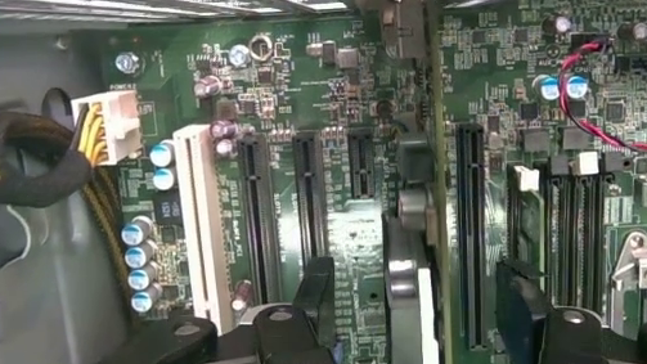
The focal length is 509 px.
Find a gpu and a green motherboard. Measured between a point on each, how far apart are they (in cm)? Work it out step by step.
Gpu: pixel (412, 344), depth ≈ 12.7 cm
Green motherboard: pixel (628, 120), depth ≈ 19.6 cm
Gap across the image ≈ 10.2 cm
Depth gap = 19.6 - 12.7 = 6.9 cm
Straight-line distance = √(gap across the image² + depth gap²) = √(10.2² + 6.9²) = 12.3 cm
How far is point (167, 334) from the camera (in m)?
0.09
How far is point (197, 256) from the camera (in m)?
0.19
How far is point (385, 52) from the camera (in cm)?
18.9
